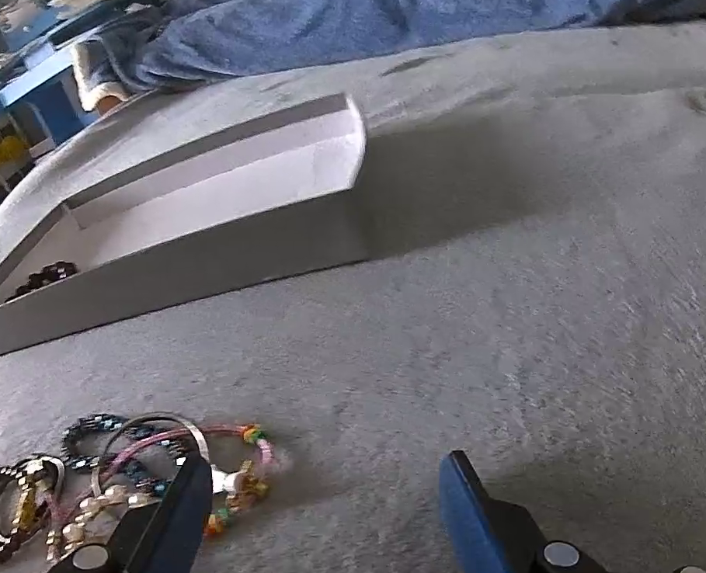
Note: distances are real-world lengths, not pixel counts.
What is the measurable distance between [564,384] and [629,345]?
30 millimetres

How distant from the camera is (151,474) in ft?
0.489

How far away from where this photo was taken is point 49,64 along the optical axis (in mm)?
1249

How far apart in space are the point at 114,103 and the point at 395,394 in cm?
108.3

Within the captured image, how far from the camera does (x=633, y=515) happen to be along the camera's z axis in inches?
3.82

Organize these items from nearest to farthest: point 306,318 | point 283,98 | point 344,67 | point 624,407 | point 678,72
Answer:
point 624,407
point 306,318
point 678,72
point 283,98
point 344,67

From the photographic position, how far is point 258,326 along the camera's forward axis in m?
0.205

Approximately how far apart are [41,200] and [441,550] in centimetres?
68.7

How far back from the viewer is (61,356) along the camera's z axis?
0.771 feet

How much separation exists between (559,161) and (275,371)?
0.206m

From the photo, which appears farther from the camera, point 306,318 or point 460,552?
point 306,318

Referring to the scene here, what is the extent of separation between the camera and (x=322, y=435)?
0.148 metres

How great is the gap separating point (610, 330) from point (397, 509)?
0.315 ft

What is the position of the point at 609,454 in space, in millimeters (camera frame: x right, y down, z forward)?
(73, 44, 114)

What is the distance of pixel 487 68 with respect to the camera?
481mm

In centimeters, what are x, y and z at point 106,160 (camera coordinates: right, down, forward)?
(-36.2, -19.9, 63.3)

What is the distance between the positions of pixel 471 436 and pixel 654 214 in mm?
151

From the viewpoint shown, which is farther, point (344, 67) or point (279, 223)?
point (344, 67)

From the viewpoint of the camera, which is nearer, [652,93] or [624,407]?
[624,407]

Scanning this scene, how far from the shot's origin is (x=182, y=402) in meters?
0.178

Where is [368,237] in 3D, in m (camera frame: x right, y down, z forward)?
(0.008, -0.025, 0.241)

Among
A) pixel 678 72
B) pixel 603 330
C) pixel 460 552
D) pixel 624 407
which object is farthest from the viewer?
pixel 678 72

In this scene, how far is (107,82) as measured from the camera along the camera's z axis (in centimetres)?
90.6
